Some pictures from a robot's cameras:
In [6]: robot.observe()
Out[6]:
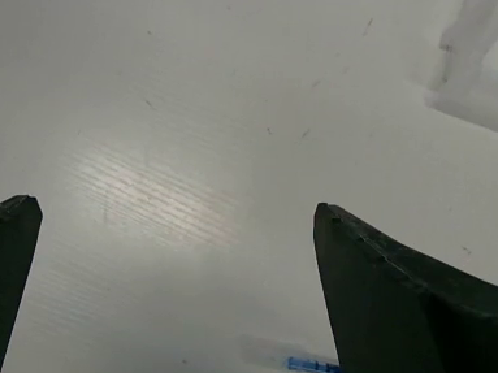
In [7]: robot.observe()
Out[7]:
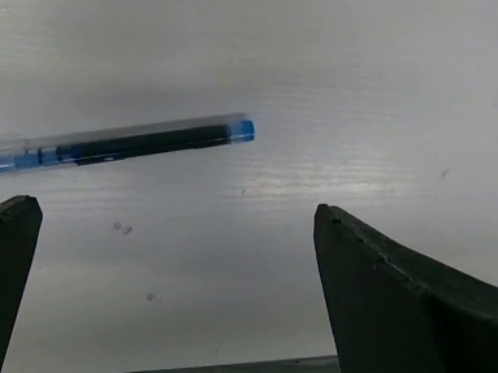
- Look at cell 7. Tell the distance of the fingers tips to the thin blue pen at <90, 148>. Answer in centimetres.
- From the end effector fingertips to the thin blue pen at <90, 148> it is 7.9 cm.
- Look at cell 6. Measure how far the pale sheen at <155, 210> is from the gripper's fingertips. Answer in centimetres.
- From the fingertips, the distance to the pale sheen at <155, 210> comes to 21.6 cm.
